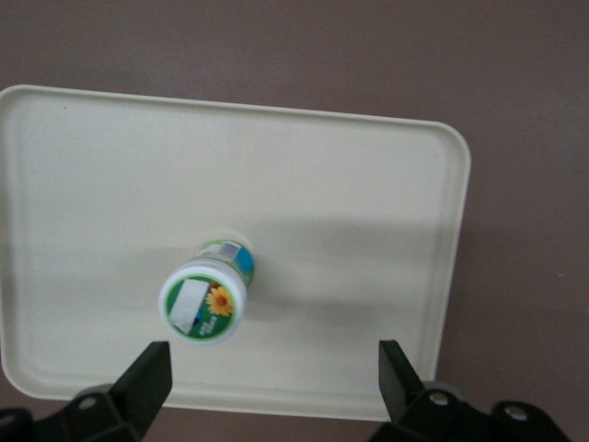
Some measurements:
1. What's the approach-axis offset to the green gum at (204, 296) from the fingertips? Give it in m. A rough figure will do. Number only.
0.07
